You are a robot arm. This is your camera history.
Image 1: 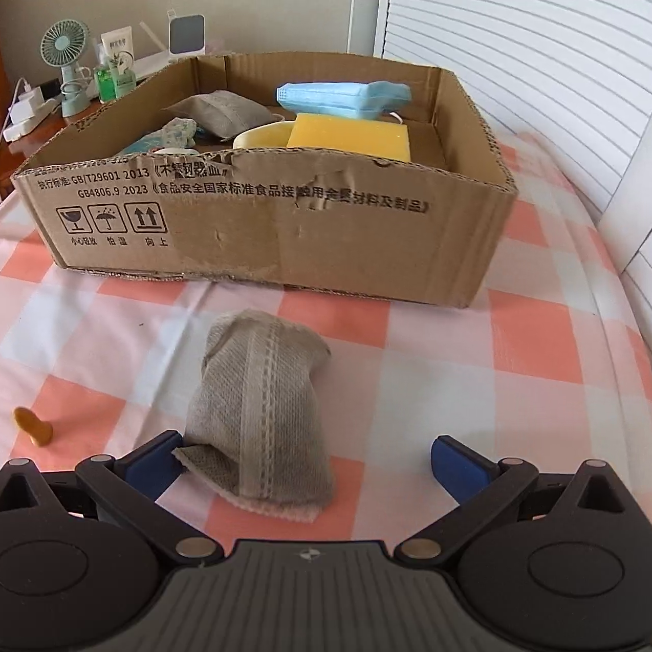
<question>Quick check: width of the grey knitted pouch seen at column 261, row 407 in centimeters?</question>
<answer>5.1 centimetres.</answer>
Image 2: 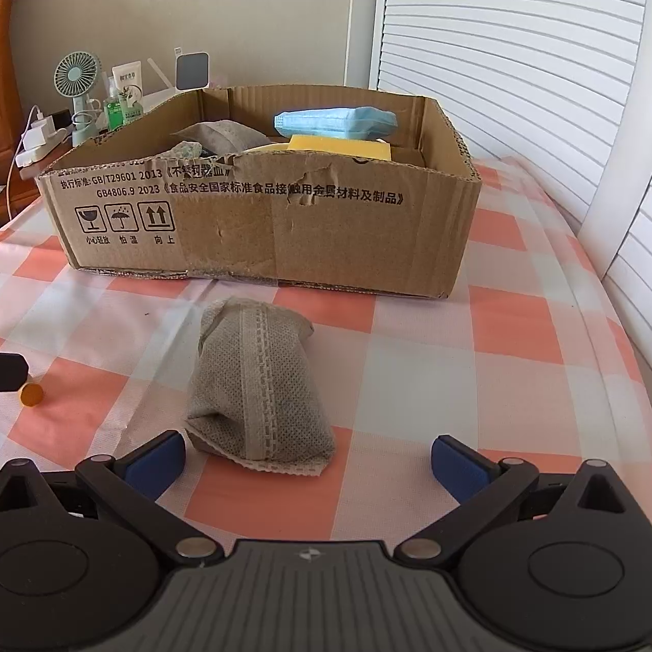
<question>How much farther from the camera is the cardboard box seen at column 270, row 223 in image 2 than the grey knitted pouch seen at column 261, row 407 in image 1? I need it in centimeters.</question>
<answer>4.9 centimetres.</answer>
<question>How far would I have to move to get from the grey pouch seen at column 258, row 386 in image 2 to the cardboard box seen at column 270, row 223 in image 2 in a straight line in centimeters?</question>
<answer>8.7 centimetres.</answer>
